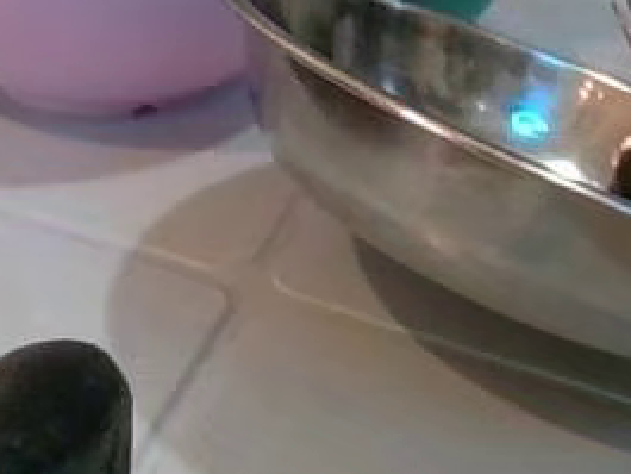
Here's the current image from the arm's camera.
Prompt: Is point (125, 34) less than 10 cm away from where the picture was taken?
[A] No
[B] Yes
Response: [A]

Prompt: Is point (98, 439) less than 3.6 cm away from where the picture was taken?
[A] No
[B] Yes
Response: [A]

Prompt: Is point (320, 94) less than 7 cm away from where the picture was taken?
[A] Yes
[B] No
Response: [B]

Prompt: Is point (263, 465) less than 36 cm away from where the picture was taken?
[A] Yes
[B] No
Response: [A]

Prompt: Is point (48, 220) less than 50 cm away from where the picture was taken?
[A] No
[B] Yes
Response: [B]

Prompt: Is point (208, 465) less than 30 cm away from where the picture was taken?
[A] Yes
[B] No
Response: [A]

